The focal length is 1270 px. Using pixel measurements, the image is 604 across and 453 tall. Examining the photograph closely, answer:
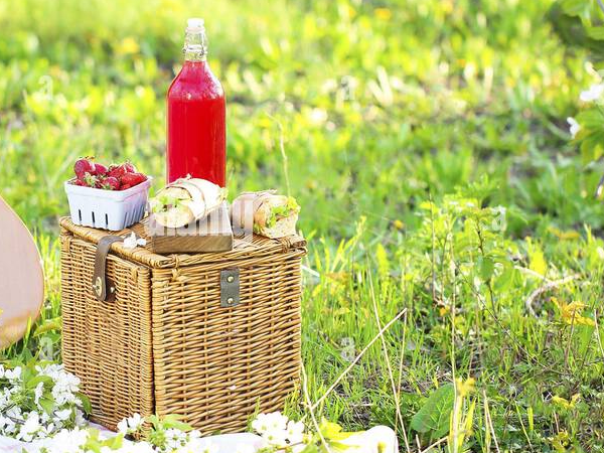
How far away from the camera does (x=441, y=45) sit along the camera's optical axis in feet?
22.9

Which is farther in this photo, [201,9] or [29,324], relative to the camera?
[201,9]

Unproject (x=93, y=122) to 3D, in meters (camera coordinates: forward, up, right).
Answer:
(5.90, 0.49, -0.98)

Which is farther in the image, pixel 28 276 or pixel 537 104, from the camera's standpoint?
pixel 537 104

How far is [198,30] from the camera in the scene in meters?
3.32

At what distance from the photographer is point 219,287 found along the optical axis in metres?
3.27

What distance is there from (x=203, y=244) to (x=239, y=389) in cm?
45

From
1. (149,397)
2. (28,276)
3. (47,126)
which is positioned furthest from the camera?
(47,126)

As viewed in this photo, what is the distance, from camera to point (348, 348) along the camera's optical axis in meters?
3.85

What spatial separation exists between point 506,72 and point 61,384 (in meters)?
3.77

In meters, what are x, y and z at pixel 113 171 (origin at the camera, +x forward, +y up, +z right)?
(3.41, 0.15, -0.51)

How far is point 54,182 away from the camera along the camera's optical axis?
5115 mm

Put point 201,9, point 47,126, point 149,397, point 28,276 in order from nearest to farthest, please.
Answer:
point 149,397 → point 28,276 → point 47,126 → point 201,9

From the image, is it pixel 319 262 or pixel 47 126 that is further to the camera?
pixel 47 126

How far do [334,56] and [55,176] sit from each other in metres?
2.06

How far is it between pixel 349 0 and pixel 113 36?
1.49 metres

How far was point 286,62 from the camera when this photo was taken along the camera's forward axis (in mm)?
6573

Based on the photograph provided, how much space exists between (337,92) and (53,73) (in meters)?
1.45

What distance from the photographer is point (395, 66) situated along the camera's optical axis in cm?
663

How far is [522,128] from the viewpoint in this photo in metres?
5.96

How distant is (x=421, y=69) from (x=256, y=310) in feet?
11.2

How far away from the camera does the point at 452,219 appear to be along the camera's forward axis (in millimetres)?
3958

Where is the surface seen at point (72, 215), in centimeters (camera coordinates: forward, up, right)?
(347, 3, -63)
